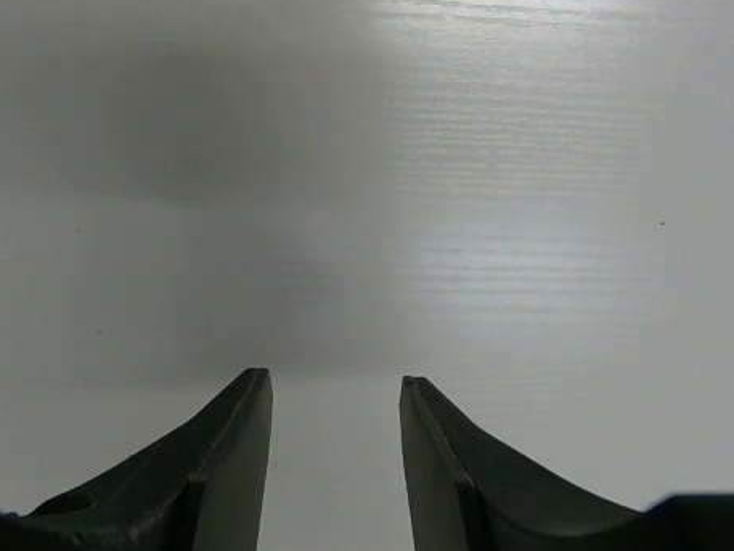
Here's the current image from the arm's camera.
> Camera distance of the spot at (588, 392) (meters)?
Approximately 0.225 meters.
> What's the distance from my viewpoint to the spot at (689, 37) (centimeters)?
Approximately 17.3 centimeters.
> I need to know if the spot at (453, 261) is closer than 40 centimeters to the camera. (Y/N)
Y.
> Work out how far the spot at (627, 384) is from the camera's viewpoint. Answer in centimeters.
Approximately 22.4 centimeters.
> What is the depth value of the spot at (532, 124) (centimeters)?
Approximately 18.0 centimeters.
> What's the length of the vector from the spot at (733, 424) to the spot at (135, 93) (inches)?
Approximately 9.2 inches.
